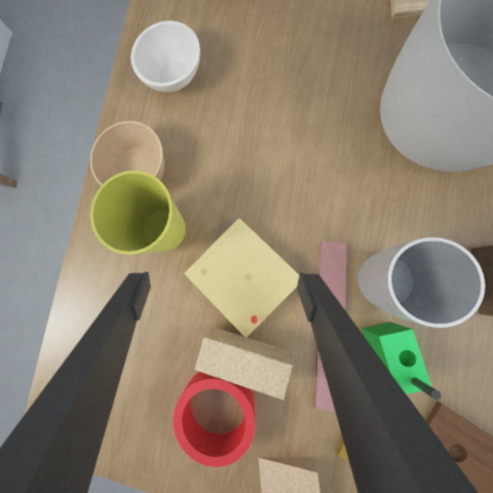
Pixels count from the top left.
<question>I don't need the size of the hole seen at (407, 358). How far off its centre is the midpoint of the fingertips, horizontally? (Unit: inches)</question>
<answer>7.9 inches</answer>
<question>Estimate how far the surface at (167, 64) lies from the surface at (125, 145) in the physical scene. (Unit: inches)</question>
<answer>5.8 inches</answer>
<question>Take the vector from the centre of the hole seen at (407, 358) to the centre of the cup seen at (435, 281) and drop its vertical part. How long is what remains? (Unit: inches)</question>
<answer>3.4 inches</answer>
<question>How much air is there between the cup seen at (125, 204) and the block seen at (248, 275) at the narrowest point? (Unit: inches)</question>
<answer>1.4 inches</answer>
